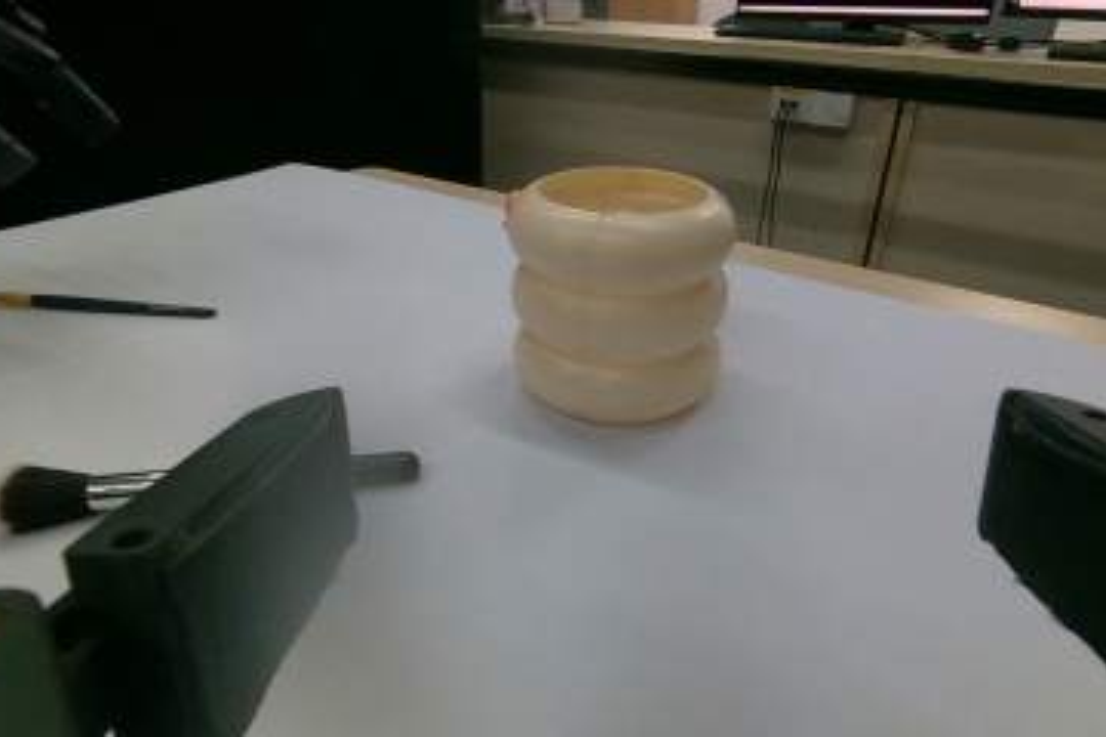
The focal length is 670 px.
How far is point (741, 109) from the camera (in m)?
1.498
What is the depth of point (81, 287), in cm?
43.0
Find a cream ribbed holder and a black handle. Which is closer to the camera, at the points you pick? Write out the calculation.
Cream ribbed holder: pixel (625, 293), depth: about 27.3 cm
Black handle: pixel (66, 495), depth: about 24.3 cm
Depths: 24.3 < 27.3
Closer: black handle
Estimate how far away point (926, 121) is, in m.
1.365
